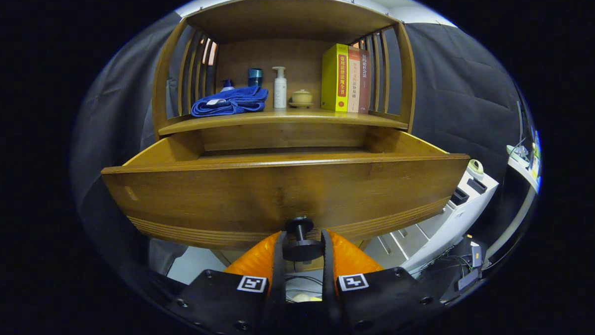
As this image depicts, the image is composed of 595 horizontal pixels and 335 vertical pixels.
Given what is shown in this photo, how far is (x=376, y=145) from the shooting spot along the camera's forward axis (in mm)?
435

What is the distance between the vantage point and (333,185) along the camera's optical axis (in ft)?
0.450

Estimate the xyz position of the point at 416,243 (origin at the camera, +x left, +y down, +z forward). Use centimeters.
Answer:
(-38.6, 28.4, 36.9)

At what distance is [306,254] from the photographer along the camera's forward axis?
4.65 inches

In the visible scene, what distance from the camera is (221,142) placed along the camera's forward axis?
0.462 m

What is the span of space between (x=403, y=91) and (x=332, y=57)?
0.296 meters

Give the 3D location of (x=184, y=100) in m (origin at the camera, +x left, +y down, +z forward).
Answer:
(0.319, -0.220, 0.338)

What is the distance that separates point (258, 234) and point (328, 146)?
41.0cm

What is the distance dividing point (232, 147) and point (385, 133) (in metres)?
0.448

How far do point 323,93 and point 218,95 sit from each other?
39.9 cm

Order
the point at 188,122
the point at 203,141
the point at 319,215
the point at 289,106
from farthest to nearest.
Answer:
the point at 289,106 → the point at 203,141 → the point at 188,122 → the point at 319,215

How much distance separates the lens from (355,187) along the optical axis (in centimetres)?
14.2

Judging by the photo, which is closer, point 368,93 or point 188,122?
point 188,122

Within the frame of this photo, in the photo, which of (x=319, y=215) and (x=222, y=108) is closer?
(x=319, y=215)

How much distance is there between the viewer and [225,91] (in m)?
0.391

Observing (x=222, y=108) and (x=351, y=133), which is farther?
(x=351, y=133)

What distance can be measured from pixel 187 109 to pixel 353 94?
20.64 inches

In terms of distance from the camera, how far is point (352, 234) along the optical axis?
6.67 inches

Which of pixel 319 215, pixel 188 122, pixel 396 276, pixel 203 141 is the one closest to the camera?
pixel 396 276

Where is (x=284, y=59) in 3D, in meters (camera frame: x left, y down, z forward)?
(0.059, -0.512, 0.531)

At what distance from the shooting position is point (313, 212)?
0.149 metres

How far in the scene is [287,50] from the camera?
51.0 centimetres

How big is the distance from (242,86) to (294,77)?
0.213 meters
